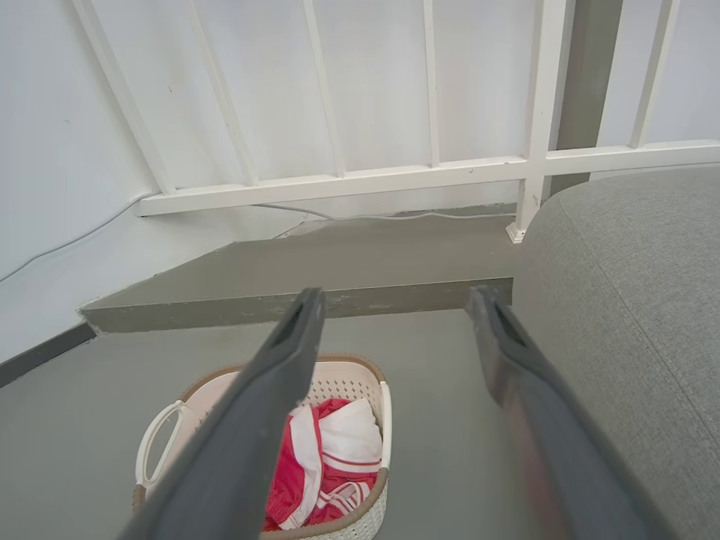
Q: depth from camera for the basket at x=346, y=379
[millimetres]
A: 537mm
Q: depth of pixel x=559, y=205
[millimetres]
A: 432mm
Q: Depth reading at pixel x=121, y=375 in millimetres?
A: 765mm
Q: How far is it from pixel x=92, y=95 over to the basket at x=346, y=379 in millimetres?
A: 717mm
Q: What is the distance between pixel x=394, y=60 and pixel x=275, y=405, measured point to point in millimetres?
A: 932mm
Q: What is the distance between the camera and pixel x=92, y=95 in millimetres?
A: 712mm
